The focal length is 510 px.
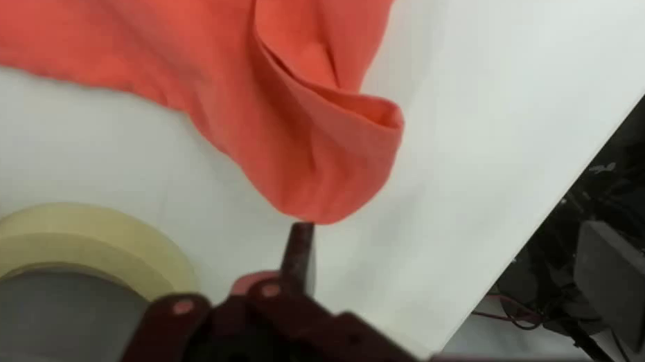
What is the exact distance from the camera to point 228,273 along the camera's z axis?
291 mm

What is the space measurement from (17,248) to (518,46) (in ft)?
0.80

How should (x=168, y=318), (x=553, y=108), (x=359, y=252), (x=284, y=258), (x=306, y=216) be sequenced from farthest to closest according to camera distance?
(x=359, y=252) > (x=553, y=108) > (x=306, y=216) > (x=284, y=258) > (x=168, y=318)

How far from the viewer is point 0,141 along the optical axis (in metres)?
0.24

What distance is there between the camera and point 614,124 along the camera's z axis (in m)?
0.26

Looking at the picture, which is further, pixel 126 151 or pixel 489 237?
pixel 489 237

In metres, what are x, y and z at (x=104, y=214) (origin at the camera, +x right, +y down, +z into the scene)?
(-0.108, 0.017, 0.257)

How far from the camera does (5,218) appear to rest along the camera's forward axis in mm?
253

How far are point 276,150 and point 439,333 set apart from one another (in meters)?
0.19

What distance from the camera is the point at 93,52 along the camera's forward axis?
0.686 feet

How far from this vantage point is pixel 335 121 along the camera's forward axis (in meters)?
0.19

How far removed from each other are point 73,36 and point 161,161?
0.227ft

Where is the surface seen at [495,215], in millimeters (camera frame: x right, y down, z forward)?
(98, 20, 284)

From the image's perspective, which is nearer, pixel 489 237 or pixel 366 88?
pixel 366 88

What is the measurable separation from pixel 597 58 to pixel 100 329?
0.26 metres

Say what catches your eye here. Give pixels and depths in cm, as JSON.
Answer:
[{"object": "beige tape roll", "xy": [88, 233], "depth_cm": 23.8}, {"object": "table", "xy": [490, 97], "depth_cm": 24.5}, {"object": "grey tape roll", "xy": [47, 320], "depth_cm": 21.4}, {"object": "sweatshirt", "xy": [192, 16], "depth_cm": 18.6}]

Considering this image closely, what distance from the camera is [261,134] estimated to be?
0.707ft

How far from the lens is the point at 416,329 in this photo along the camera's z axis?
0.33 metres
